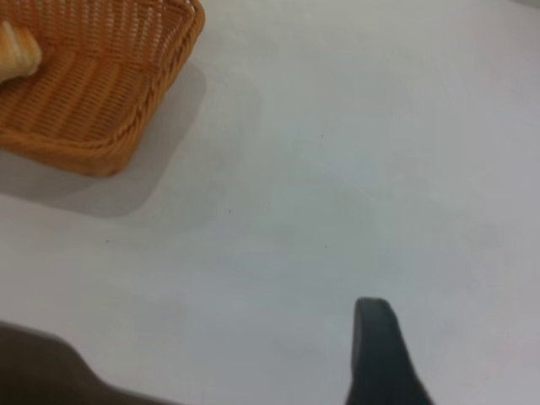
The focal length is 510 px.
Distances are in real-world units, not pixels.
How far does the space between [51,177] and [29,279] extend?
3.81 inches

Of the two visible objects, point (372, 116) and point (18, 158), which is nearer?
point (18, 158)

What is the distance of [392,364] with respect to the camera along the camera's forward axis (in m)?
0.094

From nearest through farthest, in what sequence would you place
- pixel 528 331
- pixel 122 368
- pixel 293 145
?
pixel 122 368 → pixel 528 331 → pixel 293 145

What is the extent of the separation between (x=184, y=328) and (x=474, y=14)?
0.527 m

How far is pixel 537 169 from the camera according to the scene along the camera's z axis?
1.784 ft

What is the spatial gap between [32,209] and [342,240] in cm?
27.5

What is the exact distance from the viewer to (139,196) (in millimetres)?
467

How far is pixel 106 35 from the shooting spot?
52.1 cm

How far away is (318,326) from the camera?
43.1cm

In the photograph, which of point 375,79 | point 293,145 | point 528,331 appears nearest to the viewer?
point 528,331

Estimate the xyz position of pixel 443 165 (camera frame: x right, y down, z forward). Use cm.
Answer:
(18.3, -4.2, 53.0)

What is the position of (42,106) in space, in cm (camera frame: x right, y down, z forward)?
(-21.1, -9.5, 49.1)

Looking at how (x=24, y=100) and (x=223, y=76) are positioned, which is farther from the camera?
(x=223, y=76)

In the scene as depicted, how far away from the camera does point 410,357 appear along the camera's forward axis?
0.429 m

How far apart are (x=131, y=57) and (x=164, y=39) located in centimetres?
4.5

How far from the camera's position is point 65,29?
522 mm

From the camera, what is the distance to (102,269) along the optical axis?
16.92 inches

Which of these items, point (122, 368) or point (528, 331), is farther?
point (528, 331)

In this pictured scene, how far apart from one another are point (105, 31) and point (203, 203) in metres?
0.207

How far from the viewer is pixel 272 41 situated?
0.582m

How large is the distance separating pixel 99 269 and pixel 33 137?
11.9 cm

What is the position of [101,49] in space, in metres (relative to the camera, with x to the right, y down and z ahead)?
(-0.166, -0.160, 0.525)
